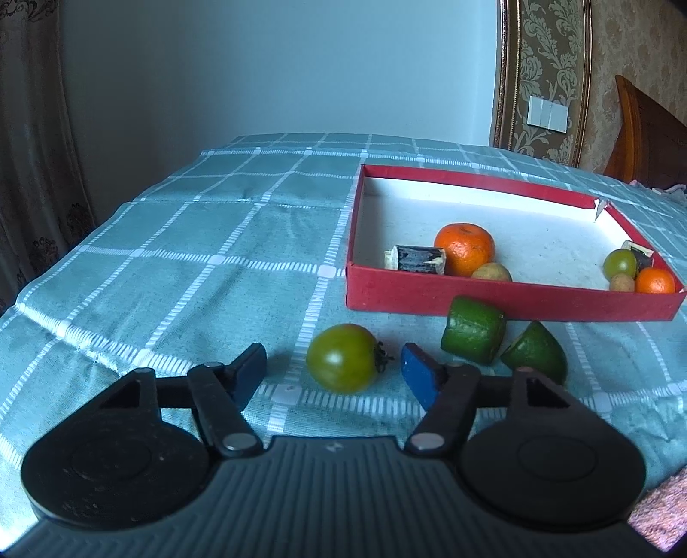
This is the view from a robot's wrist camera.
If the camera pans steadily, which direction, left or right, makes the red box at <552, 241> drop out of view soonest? left
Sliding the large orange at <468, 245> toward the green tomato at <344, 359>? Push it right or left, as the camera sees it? left
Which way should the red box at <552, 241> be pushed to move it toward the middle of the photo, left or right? left
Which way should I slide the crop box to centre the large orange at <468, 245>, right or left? right
